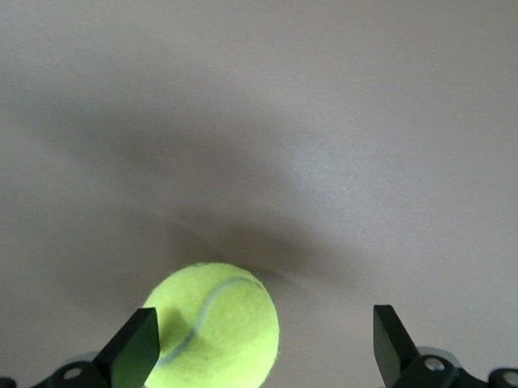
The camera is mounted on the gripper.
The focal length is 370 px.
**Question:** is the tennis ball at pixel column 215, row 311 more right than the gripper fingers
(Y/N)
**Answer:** N.

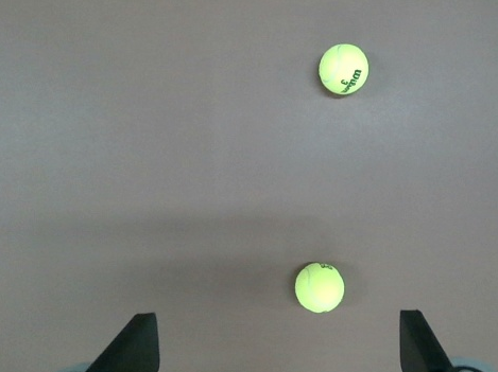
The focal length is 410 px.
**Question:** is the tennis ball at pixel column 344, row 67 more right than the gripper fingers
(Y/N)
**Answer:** Y.

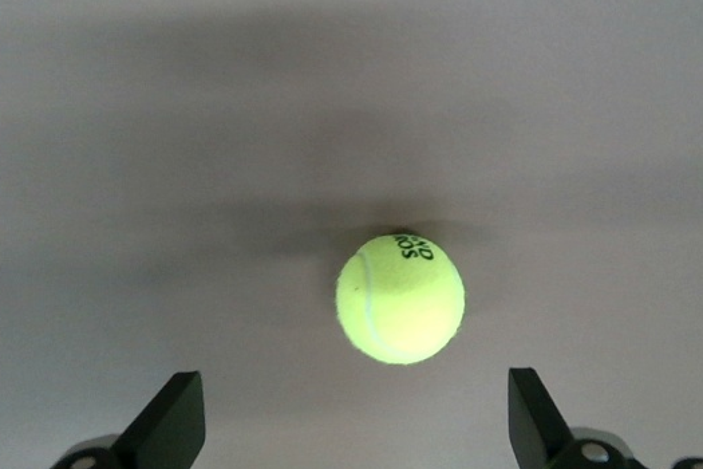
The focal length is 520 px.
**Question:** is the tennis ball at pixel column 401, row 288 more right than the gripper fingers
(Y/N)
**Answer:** Y.

